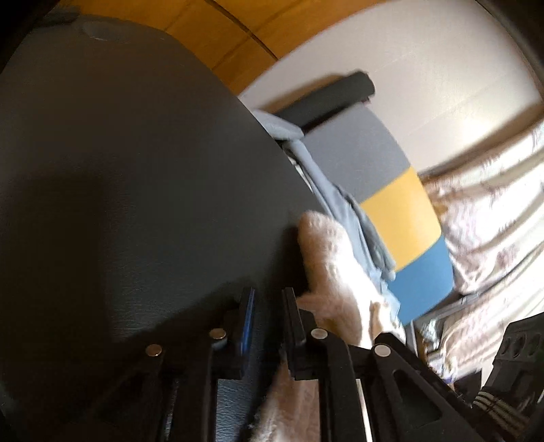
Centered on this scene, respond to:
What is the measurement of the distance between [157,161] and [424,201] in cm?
106.1

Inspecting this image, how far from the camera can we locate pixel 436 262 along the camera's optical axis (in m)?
0.821

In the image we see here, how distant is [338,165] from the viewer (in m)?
0.823

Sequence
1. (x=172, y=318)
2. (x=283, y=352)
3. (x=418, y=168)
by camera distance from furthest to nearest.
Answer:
1. (x=418, y=168)
2. (x=283, y=352)
3. (x=172, y=318)

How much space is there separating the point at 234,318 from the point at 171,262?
0.152 feet

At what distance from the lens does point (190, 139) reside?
0.174 metres

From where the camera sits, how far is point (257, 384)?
0.330ft

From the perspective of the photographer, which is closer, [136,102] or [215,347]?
[215,347]

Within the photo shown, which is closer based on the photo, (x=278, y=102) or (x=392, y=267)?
(x=392, y=267)

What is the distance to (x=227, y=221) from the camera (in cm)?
15.9

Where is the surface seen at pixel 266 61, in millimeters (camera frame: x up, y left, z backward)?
(996, 3, -878)

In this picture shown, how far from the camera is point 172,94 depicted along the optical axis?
19.2cm

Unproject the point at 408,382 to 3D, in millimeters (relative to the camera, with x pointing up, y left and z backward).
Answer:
(-51, -49, -47)

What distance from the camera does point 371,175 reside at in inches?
31.41

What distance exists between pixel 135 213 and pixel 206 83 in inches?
12.87

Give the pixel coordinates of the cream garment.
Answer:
[330, 258]

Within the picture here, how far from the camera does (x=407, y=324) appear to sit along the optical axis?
0.927m

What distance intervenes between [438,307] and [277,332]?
1.554 meters

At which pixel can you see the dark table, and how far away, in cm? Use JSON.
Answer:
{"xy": [118, 187], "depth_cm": 9.8}
